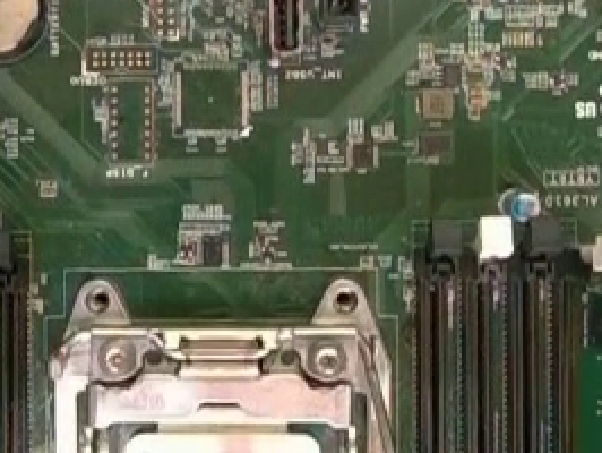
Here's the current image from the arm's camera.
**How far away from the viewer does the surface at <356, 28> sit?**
Around 8.1 in

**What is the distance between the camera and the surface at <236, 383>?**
Around 7.8 in

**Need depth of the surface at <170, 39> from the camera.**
Around 7.9 in

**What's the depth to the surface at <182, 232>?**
Around 8.0 in

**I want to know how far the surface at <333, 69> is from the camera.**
Around 8.1 in

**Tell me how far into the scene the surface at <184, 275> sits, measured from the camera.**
Around 8.0 in

